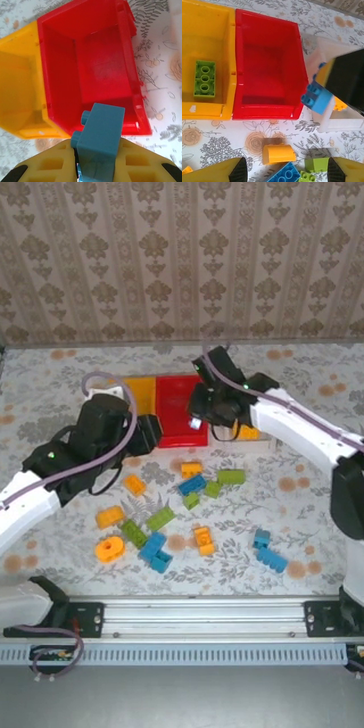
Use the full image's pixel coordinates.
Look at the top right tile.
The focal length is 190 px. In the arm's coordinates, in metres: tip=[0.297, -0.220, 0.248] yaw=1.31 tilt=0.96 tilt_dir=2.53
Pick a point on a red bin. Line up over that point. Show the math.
Red bin: pixel (268, 64)
Spot straight below the gripper: (221, 177)
Gap right in the picture ≈ 0.067 m
Gap up in the picture ≈ 0.217 m
Picture right, in the arm's axes = (cos(yaw), sin(yaw)) = (cos(1.31), sin(1.31)) = (0.258, 0.966)
Picture up, in the arm's axes = (-sin(yaw), cos(yaw)) = (-0.966, 0.258)
Move = gap right · picture right + gap up · picture up = 0.067 · (0.258, 0.966) + 0.217 · (-0.966, 0.258) = (-0.192, 0.121) m
New position = tip + move = (0.297, -0.220) + (-0.192, 0.121) = (0.105, -0.099) m
Distance to move = √((-0.192)² + 0.121²) = 0.227 m
Already lined up (within 0.02 m)? 0.227 ≥ 0.02, so no
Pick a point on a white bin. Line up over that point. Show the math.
White bin: pixel (339, 123)
Spot straight below the gripper: (221, 177)
Gap right in the picture ≈ 0.206 m
Gap up in the picture ≈ 0.094 m
Picture right, in the arm's axes = (cos(yaw), sin(yaw)) = (cos(1.31), sin(1.31)) = (0.258, 0.966)
Picture up, in the arm's axes = (-sin(yaw), cos(yaw)) = (-0.966, 0.258)
Move = gap right · picture right + gap up · picture up = 0.206 · (0.258, 0.966) + 0.094 · (-0.966, 0.258) = (-0.038, 0.223) m
New position = tip + move = (0.297, -0.220) + (-0.038, 0.223) = (0.259, 0.003) m
Distance to move = √((-0.038)² + 0.223²) = 0.226 m
Already lined up (within 0.02 m)? 0.226 ≥ 0.02, so no
